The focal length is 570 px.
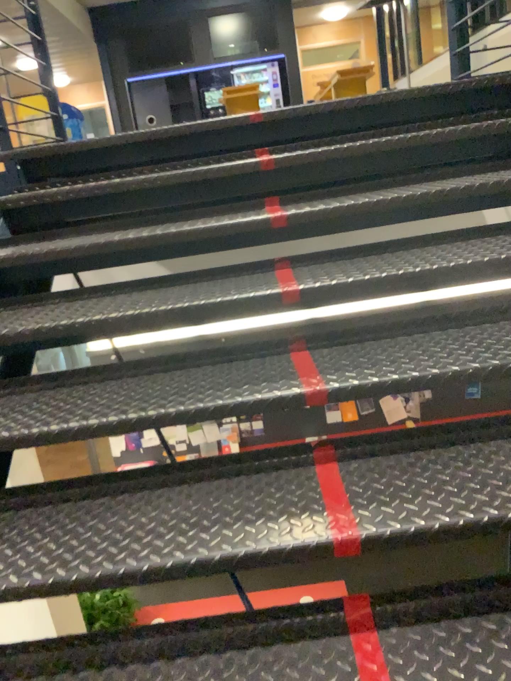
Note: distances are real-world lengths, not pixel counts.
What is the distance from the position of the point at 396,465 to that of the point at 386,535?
223 mm

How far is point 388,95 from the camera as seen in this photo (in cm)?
224

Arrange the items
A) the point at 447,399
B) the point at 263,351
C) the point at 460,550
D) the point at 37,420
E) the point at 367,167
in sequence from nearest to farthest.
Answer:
the point at 460,550 < the point at 447,399 < the point at 37,420 < the point at 263,351 < the point at 367,167

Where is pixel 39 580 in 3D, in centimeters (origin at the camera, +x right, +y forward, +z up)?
(-38, 102, -44)

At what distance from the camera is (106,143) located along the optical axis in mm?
2299

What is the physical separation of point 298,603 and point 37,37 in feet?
10.7

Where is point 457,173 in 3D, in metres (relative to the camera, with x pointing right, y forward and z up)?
(0.70, 1.96, 0.55)

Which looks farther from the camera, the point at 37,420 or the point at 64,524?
the point at 37,420

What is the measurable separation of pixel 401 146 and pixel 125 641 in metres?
1.82

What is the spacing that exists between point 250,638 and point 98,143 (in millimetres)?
1919

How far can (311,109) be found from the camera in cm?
240

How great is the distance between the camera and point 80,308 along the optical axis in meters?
1.61

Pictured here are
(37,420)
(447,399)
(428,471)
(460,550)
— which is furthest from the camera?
(37,420)

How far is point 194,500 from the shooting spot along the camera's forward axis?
3.93 feet

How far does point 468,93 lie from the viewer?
86.3 inches

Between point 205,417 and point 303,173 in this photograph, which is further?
point 303,173

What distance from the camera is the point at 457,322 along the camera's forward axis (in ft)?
4.98

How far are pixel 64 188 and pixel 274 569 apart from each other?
1.55 meters

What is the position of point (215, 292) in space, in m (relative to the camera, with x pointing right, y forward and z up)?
(-0.11, 1.58, 0.11)

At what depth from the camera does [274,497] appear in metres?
1.16

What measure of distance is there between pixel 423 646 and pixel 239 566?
0.34 metres

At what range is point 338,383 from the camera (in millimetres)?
1278

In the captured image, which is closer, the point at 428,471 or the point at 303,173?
the point at 428,471
